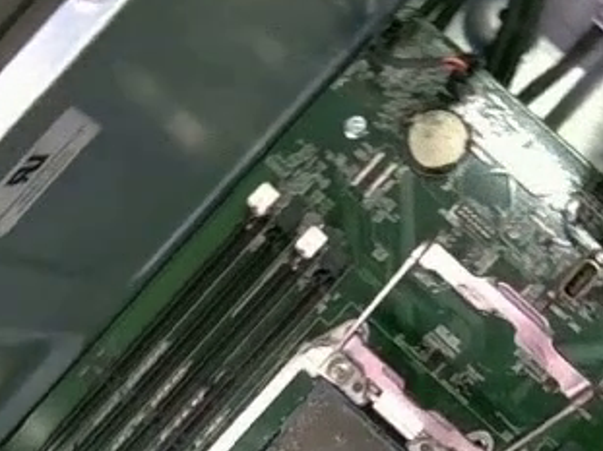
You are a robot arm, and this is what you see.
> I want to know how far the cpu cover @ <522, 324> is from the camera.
It's roughly 0.252 m from the lens.
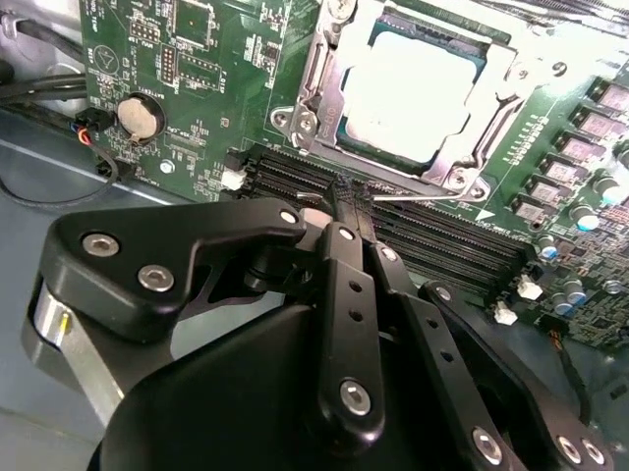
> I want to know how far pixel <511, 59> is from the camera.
It's roughly 0.137 m from the lens.
